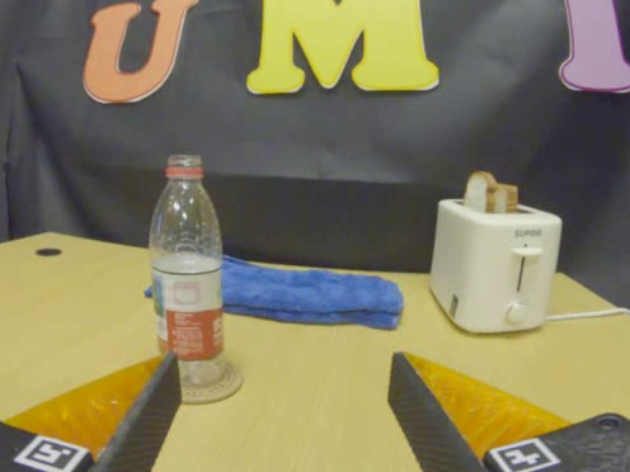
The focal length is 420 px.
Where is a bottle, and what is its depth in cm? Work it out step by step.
Pixel: (187, 244)
Edges: (153, 282), (220, 274)
Apparent span = √((220 − 153)² + (282 − 274)²) = 67 px
Actual span ≈ 5.4 cm
Distance from the camera = focal length × actual span ÷ apparent span = 420 × 5.4 ÷ 67 = 33.9 cm
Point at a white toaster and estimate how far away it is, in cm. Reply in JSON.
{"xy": [492, 246], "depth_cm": 43.0}
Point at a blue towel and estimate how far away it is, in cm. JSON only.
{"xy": [321, 297], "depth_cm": 53.0}
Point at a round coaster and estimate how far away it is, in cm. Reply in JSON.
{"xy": [198, 396], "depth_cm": 31.9}
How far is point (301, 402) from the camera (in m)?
0.327
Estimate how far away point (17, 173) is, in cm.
96.6
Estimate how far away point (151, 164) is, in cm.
86.6
